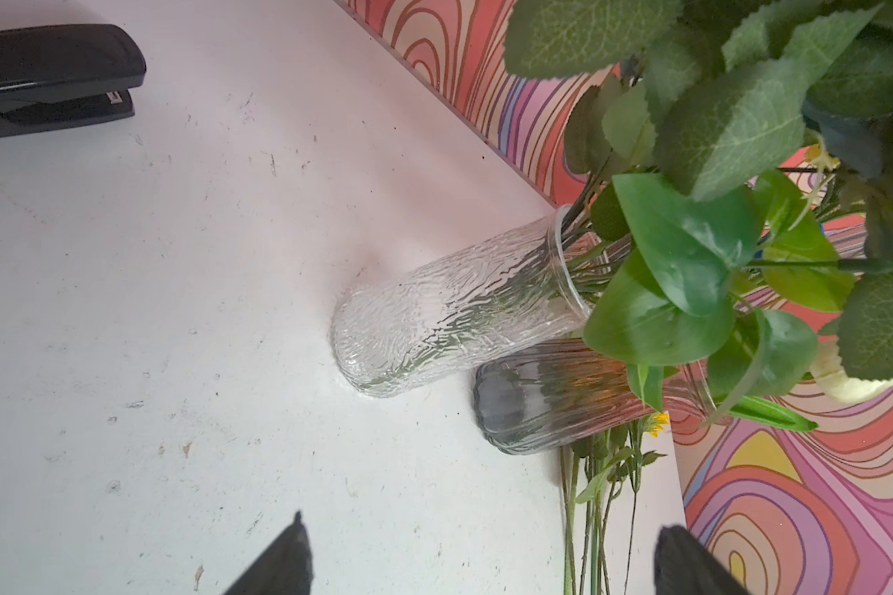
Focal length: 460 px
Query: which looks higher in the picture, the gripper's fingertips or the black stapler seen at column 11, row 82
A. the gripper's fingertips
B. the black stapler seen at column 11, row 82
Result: B
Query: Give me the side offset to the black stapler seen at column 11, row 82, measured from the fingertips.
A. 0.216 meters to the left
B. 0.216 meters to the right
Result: A
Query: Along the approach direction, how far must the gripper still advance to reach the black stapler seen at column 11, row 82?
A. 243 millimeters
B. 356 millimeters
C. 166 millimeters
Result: C
